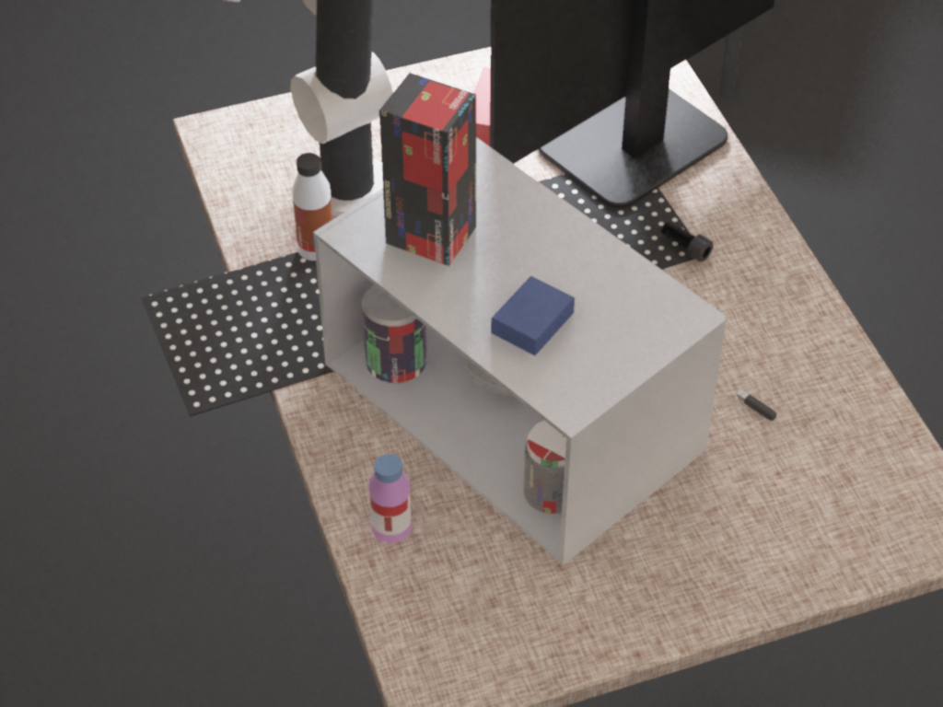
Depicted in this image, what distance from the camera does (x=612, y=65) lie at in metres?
2.34

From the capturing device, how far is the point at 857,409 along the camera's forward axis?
2194 mm

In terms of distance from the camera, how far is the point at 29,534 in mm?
2893

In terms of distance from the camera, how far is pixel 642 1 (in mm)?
2274

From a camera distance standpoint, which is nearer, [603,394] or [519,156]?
[603,394]

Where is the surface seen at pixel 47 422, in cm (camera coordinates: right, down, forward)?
(-69.3, 11.2, 304.1)

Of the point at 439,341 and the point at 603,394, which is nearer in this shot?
the point at 603,394

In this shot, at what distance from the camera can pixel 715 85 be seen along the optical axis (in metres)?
3.59

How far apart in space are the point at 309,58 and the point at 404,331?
5.320ft

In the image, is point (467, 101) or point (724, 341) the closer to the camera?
point (467, 101)

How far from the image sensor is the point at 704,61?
3638mm

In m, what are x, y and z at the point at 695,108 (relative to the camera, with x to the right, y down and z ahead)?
(0.305, -0.333, 2.527)

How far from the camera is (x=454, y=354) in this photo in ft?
7.34

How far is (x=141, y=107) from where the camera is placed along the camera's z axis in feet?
11.64

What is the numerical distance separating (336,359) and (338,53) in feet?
1.19

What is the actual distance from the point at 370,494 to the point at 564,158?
0.65 metres

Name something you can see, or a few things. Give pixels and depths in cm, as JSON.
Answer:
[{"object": "monitor", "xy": [593, 71], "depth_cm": 232.2}, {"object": "box", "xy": [532, 315], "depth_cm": 195.2}]

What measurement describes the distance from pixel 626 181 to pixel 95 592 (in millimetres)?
1046
